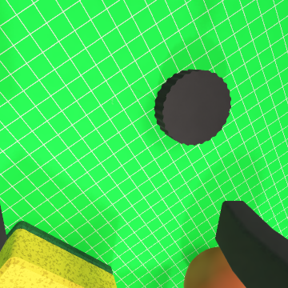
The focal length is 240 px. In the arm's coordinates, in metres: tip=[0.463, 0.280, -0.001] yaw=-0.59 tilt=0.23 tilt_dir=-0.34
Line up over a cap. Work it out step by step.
Cap: pixel (193, 106)
Going straight down, the gripper lands at: (93, 172)
Offset right in the picture ≈ 0.052 m
Offset up in the picture ≈ 0.037 m
Picture right, in the arm's axes = (cos(yaw), sin(yaw)) = (cos(-0.59), sin(-0.59)) = (0.831, -0.556)
Picture up, in the arm's axes = (-sin(yaw), cos(yaw)) = (0.556, 0.831)
Move = offset right × picture right + offset up × picture up = 0.052 × (0.831, -0.556) + 0.037 × (0.556, 0.831) = (0.064, 0.002) m
New position = tip + move = (0.463, 0.280) + (0.064, 0.002) = (0.527, 0.282) m
Distance to move = √(0.064² + 0.002²) = 0.064 m
Lined up to begin with (within 0.02 m)? 0.064 ≥ 0.02, so no
